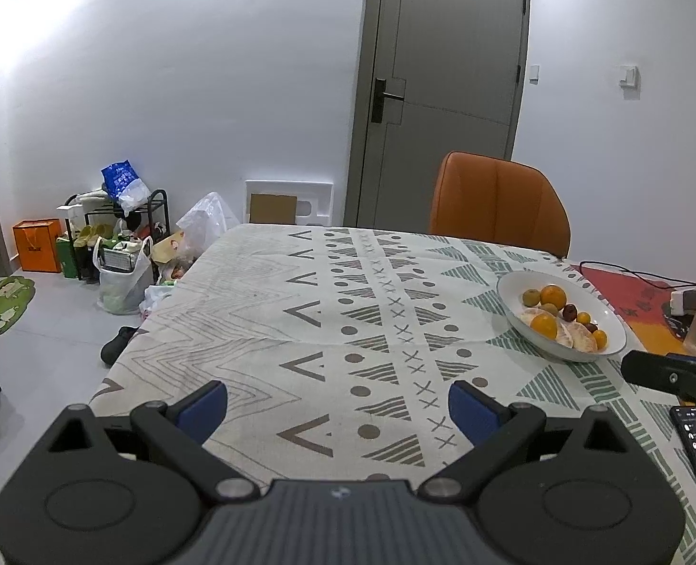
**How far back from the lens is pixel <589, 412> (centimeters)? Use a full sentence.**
The depth of pixel <589, 412> is 7.9 cm.

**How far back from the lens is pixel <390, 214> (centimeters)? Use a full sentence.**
The depth of pixel <390, 214> is 192.5 cm.

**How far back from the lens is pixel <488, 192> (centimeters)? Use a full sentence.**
The depth of pixel <488, 192> is 94.0 cm.

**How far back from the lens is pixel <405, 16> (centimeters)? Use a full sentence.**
The depth of pixel <405, 16> is 142.3 cm.

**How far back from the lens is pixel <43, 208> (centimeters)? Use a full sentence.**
The depth of pixel <43, 208> is 170.6 cm.

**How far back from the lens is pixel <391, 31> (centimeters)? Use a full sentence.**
The depth of pixel <391, 31> is 146.2 cm.

